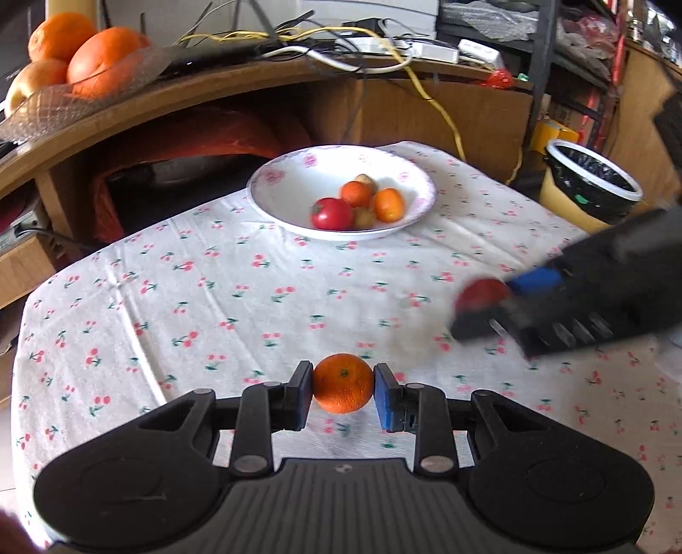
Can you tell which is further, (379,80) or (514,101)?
(514,101)

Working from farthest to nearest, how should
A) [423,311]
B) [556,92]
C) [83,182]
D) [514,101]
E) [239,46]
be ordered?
[556,92]
[514,101]
[239,46]
[83,182]
[423,311]

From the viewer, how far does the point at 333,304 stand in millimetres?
230

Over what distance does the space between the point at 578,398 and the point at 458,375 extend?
0.096 m

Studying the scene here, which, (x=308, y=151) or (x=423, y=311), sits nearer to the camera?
(x=423, y=311)

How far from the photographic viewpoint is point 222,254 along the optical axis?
0.850ft

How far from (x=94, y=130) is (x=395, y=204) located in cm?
30.3

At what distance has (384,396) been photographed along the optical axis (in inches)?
4.52

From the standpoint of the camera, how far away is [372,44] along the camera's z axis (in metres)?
0.432

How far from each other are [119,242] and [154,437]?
0.284 m

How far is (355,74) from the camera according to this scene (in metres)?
0.321

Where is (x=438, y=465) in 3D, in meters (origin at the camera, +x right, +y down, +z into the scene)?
(0.020, 0.037, 0.060)

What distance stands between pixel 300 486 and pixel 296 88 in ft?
2.059

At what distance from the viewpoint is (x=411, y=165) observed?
0.327 metres

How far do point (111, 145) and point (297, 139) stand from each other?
30.2 cm

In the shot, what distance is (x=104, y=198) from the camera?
0.290m

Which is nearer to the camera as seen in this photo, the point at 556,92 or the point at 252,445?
the point at 252,445

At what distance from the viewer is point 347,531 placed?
0.139 ft

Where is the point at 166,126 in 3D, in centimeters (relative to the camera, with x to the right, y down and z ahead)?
(-25.2, -23.9, 35.2)

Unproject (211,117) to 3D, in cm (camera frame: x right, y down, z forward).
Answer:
(-19.0, -25.3, 37.3)

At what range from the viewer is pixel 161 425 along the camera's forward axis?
7.3cm

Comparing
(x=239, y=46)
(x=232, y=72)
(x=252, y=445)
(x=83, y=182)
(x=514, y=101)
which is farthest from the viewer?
(x=514, y=101)

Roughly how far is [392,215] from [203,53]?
356 millimetres
